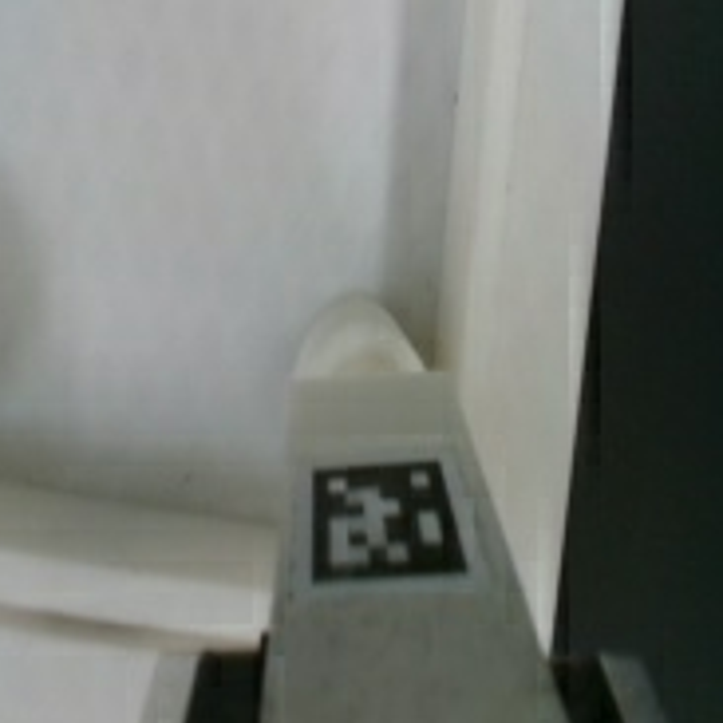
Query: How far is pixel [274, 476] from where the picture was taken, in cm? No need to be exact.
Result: Approx. 16 centimetres.
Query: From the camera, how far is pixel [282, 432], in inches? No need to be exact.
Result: Approx. 6 inches.
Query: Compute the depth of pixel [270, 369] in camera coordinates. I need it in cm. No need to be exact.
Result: Approx. 15 centimetres.
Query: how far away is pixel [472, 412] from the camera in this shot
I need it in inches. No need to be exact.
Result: Approx. 5 inches.
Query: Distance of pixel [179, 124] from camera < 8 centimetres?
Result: No.
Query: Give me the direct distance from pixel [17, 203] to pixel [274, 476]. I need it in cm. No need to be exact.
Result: Approx. 7 centimetres.
